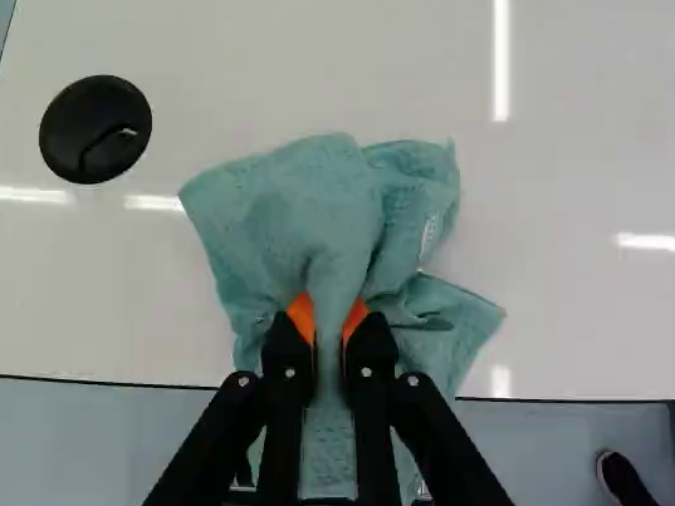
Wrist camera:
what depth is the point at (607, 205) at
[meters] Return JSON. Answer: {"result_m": 0.224}
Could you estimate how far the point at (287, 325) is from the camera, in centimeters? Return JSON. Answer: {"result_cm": 13.3}
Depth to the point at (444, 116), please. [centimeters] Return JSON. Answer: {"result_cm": 23.1}
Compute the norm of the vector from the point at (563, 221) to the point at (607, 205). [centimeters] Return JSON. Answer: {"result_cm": 3.6}
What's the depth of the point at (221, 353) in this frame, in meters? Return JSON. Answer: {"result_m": 0.204}
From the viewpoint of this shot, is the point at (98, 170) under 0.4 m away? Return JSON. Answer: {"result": true}
